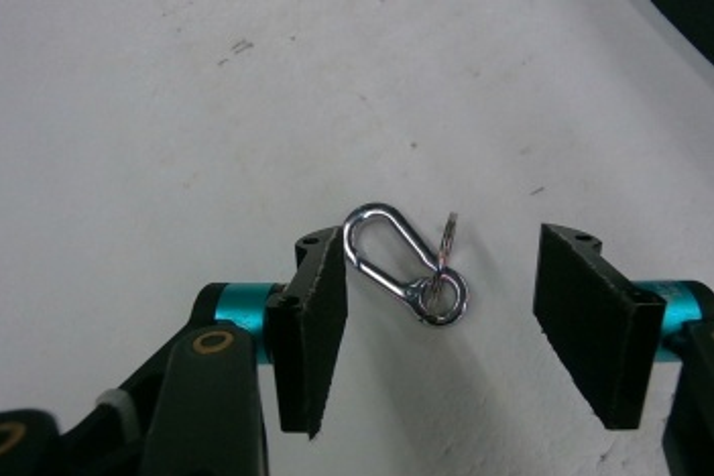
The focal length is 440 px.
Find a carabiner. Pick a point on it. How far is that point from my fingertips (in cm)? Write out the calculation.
Where the fingertips would meet: at (431, 269), depth ≈ 11.2 cm
Carabiner: at (409, 291), depth ≈ 13.3 cm
Ahead = object depth - fingertip depth = 13.3 - 11.2 = 2.1 cm
Right of the fingertips ≈ -0.5 cm
Down from the fingertips ≈ 0.8 cm
Distance = sqrt(ahead^2 + right^2 + down^2) = sqrt(2.1^2 + (-0.5)^2 + 0.8^2) = 2.3 cm
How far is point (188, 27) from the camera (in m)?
0.181
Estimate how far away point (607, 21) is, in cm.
15.6
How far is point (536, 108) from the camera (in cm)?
15.1
